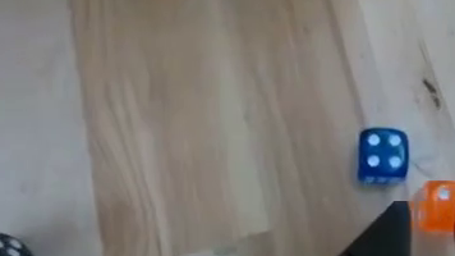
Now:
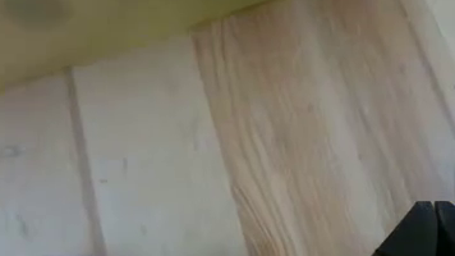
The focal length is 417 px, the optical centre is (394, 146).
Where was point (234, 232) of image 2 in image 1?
[83, 188]
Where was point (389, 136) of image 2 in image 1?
[282, 99]
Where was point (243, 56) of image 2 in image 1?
out of view
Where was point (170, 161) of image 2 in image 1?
[13, 99]
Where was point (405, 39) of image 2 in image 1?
out of view
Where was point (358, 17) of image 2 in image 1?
out of view
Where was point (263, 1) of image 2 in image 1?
out of view
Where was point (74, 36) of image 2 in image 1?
out of view
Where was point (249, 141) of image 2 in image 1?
[118, 87]
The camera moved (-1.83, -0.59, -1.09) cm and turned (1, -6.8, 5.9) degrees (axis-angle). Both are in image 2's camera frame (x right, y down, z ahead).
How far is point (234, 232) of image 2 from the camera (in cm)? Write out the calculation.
Same point in image 1: (83, 188)
Lens distortion: small
Corrected for the turn = (83, 188) rotated by (-1, 6.8, -5.9) degrees = (159, 219)
Parallax in x = 159 - 234 = -75 px
Pixels from centre = 159 - 394 = -235 px
Depth = (focal length * move right - pixels from centre * move ahead) / parallax = (417 * (-1.83) - (-235) * (-1.09)) / (-75) = (-763.11 - 256.15) / (-75) = -1019.26 / (-75) = 13.6 cm
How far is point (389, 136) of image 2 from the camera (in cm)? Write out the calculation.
Same point in image 1: (282, 99)
Lens distortion: small
Corrected for the turn = (282, 99) rotated by (-1, 6.8, -5.9) degrees = (330, 116)
Parallax in x = 330 - 389 = -59 px
Pixels from centre = 330 - 394 = -64 px
Depth = (focal length * move right - pixels from centre * move ahead) / parallax = (417 * (-1.83) - (-64) * (-1.09)) / (-59) = (-763.11 - 69.76) / (-59) = -832.87 / (-59) = 14.1 cm
